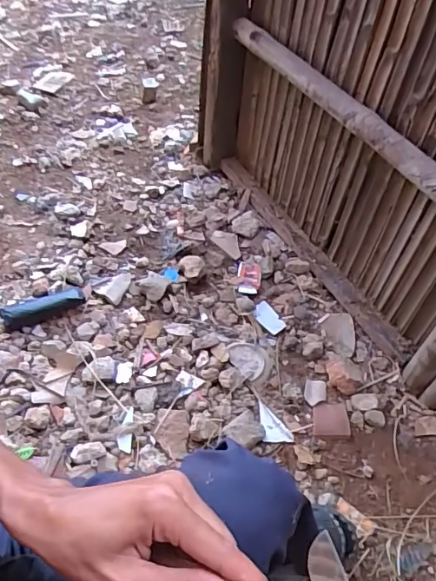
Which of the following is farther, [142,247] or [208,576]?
[142,247]

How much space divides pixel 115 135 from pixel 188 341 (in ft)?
3.365

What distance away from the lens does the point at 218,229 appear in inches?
61.14

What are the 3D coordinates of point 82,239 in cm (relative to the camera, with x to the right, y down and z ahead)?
(-41.2, -15.3, 148.4)

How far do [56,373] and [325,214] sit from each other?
0.883m

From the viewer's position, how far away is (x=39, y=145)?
1.858 meters

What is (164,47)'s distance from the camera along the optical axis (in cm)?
250.4

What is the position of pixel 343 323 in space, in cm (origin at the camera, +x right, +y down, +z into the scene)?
(35.0, 9.4, 134.6)

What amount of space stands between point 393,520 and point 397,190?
29.26 inches

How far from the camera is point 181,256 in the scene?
1.450 meters

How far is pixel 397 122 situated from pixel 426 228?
248 mm

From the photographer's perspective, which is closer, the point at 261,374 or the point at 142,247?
the point at 261,374

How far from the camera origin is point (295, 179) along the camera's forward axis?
150.5 centimetres

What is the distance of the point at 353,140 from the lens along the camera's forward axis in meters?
1.222

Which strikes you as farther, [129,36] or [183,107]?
[129,36]

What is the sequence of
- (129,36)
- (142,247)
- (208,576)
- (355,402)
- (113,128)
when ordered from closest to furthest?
(208,576)
(355,402)
(142,247)
(113,128)
(129,36)

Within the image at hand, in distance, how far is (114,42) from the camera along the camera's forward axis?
2.579 meters

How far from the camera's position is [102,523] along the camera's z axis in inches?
10.89

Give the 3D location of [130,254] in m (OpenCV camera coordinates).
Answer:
(-0.264, -0.107, 1.468)

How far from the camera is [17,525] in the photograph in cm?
30.2

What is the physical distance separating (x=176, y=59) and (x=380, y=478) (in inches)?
84.65

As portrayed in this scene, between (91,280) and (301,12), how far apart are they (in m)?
0.879

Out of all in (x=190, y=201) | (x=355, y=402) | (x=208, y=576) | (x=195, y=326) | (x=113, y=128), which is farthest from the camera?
(x=113, y=128)
